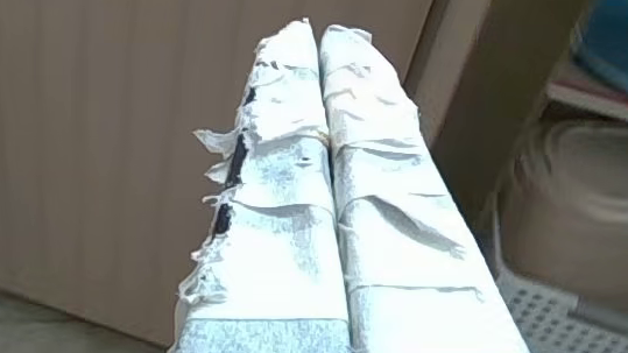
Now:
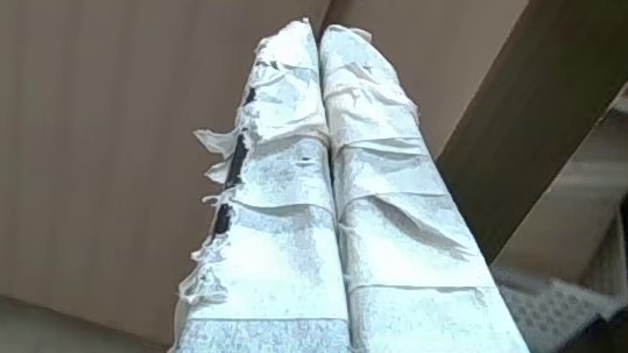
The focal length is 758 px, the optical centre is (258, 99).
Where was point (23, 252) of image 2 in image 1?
[126, 283]
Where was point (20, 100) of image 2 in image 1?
[127, 137]
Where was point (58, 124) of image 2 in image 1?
[162, 159]
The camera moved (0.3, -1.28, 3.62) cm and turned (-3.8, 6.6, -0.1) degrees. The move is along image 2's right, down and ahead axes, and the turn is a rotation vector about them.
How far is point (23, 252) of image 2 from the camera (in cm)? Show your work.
In image 1: (126, 283)
Lens distortion: small
Without the rotation = (126, 283) rotated by (3.8, -6.6, 0.1) degrees = (36, 234)
Disparity in y = 234 - 252 = -18 px
Pixels from centre = 234 - 99 = 135 px
Depth = (focal length * move down - pixels from centre * move ahead) / disparity = (758 * (-1.28) - 135 * 3.62) / (-18) = (-970.24 - 488.7) / (-18) = -1458.94 / (-18) = 81.1 cm
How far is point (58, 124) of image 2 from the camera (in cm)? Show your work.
In image 1: (162, 159)
Lens distortion: small
Without the rotation = (162, 159) rotated by (3.8, -6.6, 0.1) degrees = (72, 109)
Disparity in y = 109 - 124 = -15 px
Pixels from centre = 109 - 99 = 10 px
Depth = (focal length * move down - pixels from centre * move ahead) / disparity = (758 * (-1.28) - 10 * 3.62) / (-15) = (-970.24 - 36.2) / (-15) = -1006.44 / (-15) = 67.1 cm
